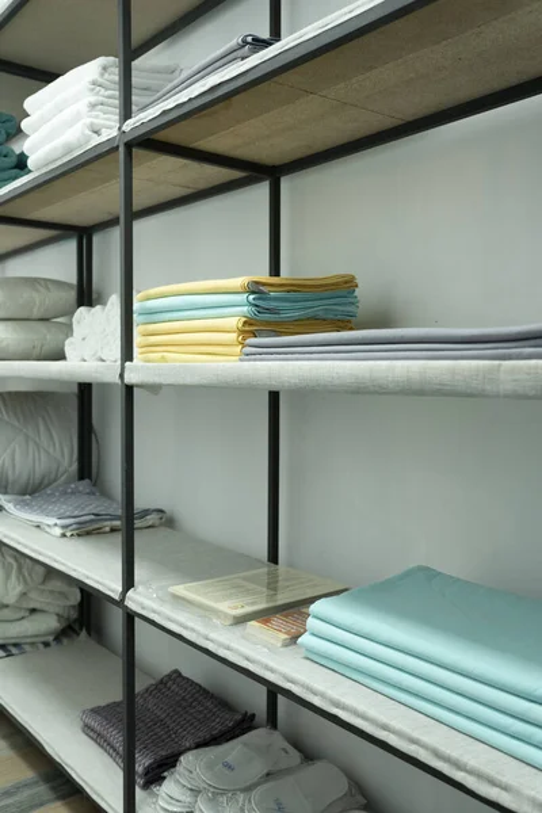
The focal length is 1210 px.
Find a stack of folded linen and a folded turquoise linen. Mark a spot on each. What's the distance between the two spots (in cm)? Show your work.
Stack of folded linen: pixel (239, 315), depth ~ 201.8 cm
Folded turquoise linen: pixel (248, 305), depth ~ 201.4 cm
Difference across the image ~ 2.2 cm
Depth difference = 201.8 - 201.4 = 0.4 cm
Distance = sqrt(difference across the image**2 + depth difference**2) = sqrt(2.2**2 + 0.4**2) = 2.2 cm
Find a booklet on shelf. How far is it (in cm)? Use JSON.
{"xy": [256, 592], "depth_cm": 215.3}
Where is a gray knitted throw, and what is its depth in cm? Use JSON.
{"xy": [165, 725], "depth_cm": 246.3}
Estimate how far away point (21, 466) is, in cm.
313.9
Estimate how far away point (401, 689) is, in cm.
173.3
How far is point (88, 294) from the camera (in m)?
3.234
